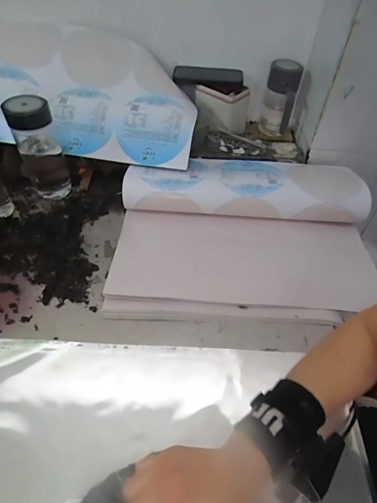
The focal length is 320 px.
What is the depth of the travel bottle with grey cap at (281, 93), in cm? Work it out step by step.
Edge pixels: (289, 59), (270, 135)
Physical size ≈ 20.2 cm
Apparent size = √((289 - 270)² + (135 - 59)²) = 78 px
Depth = focal length × physical size / apparent size = 320 × 20.2 / 78 = 82.9 cm
